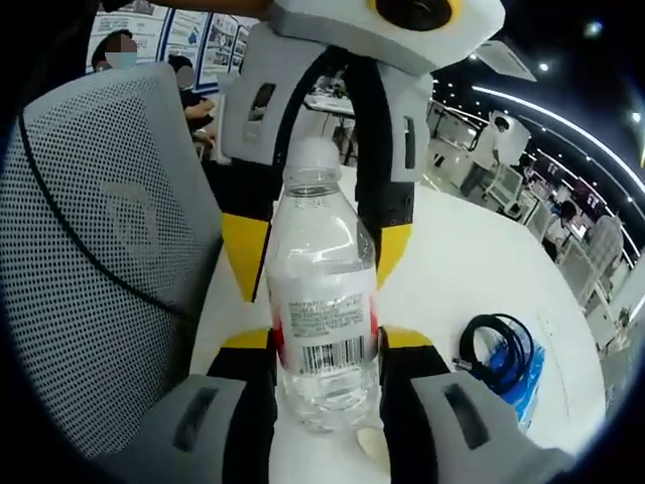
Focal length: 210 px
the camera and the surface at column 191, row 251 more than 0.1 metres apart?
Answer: yes
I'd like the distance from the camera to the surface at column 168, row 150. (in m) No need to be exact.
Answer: approx. 0.15 metres
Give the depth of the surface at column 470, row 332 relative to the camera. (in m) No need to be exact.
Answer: approx. 0.19 metres
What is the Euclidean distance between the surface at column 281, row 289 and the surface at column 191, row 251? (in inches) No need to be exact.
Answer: approx. 6 inches
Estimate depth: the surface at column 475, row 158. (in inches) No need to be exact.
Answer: approx. 105 inches
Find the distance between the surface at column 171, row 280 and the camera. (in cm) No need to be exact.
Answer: approx. 15 centimetres
